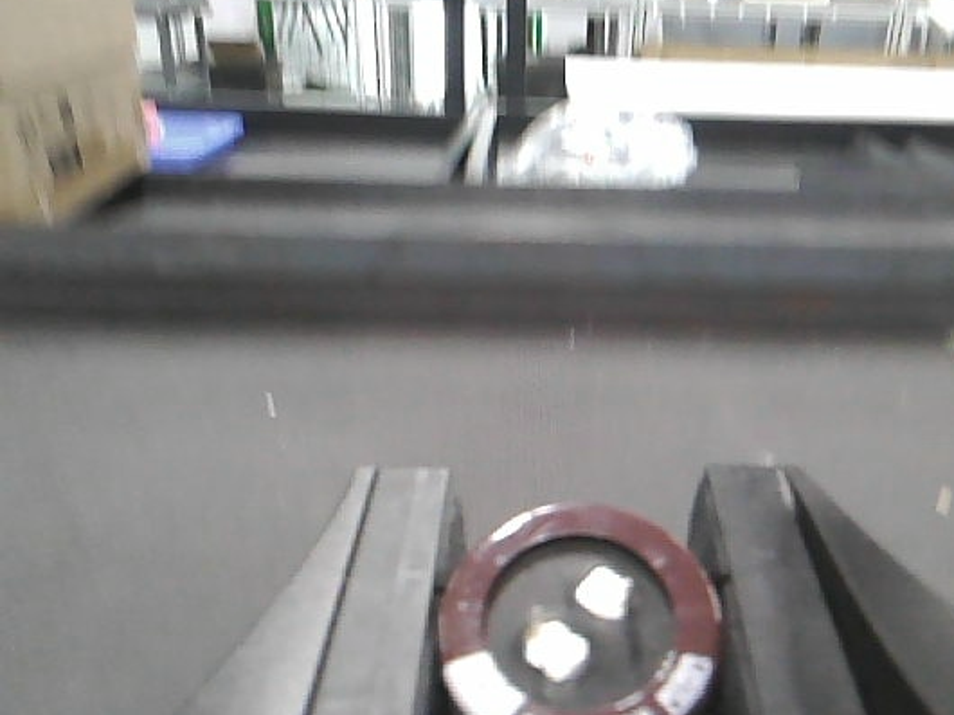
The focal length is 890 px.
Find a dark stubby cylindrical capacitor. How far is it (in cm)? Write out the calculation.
Location: (582, 616)
Opposite edges: (440, 627), (719, 627)
Span in pixels = 719 − 440 = 279 px
Physical span ≈ 2.8 cm
Distance = focal length × physical span ÷ span in pixels = 890 × 2.8 ÷ 279 = 8.9 cm
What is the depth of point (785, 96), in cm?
192.8
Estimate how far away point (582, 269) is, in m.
0.657
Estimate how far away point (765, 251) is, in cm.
65.4
